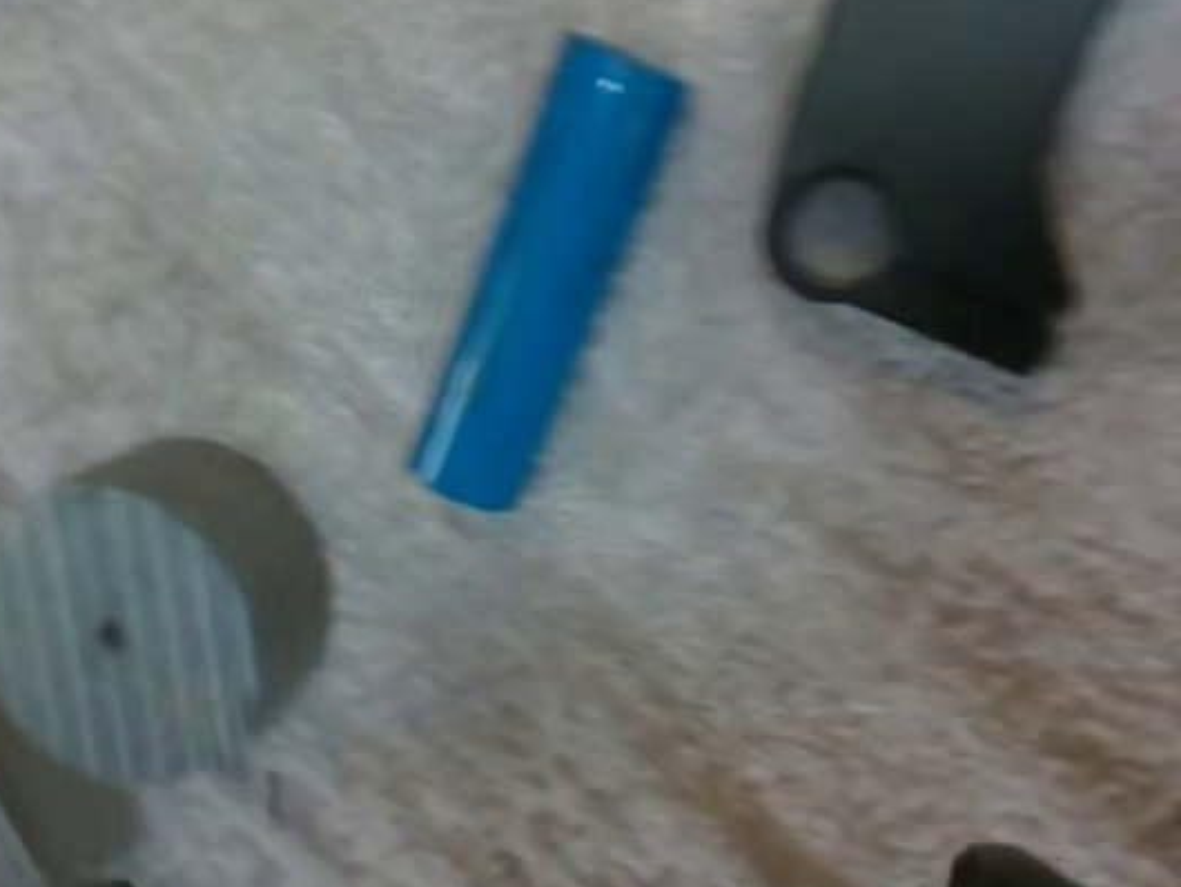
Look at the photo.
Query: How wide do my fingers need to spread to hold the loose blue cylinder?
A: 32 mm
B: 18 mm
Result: B
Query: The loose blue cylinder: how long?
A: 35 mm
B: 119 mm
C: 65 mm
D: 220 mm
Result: C
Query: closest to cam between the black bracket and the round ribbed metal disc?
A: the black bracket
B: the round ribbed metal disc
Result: A
